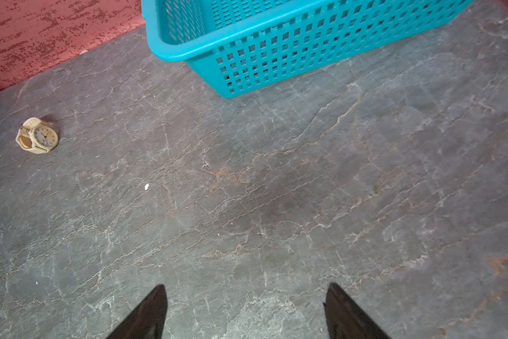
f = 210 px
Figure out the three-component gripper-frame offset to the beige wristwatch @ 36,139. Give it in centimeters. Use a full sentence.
The displacement from the fingertips to the beige wristwatch @ 36,139 in the end-effector frame is 28.7 centimetres left, 0.3 centimetres up and 22.6 centimetres forward.
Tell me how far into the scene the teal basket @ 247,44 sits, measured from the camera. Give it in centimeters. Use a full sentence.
The range from the camera to the teal basket @ 247,44 is 18.5 centimetres.
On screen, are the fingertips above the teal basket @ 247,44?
No.
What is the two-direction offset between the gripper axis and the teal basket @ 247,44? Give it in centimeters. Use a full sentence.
The sideways and vertical offset from the gripper's axis to the teal basket @ 247,44 is 0.7 centimetres right and 10.5 centimetres up.
